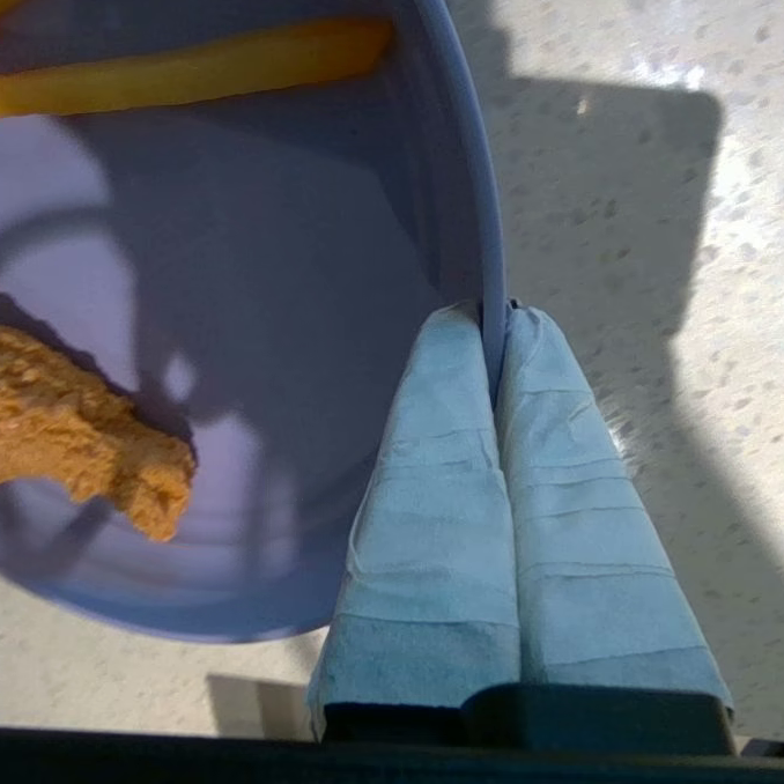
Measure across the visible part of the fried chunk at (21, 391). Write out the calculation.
Actual size ~ 3.6 cm
Opposite edges: (2, 484), (33, 337)
Apparent size = sqrt((33 - 2)**2 + (484 - 337)**2) = 150 px
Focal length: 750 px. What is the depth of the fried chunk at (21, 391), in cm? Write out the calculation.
Depth = focal length * actual size / apparent size = 750 * 3.6 / 150 = 18.0 cm
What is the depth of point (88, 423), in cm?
18.0
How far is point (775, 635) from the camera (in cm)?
20.9
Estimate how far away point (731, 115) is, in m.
0.147
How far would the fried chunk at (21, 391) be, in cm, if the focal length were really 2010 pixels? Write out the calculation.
Depth = focal length * actual size / apparent size = 2010 * 3.6 / 150 = 48.2 cm
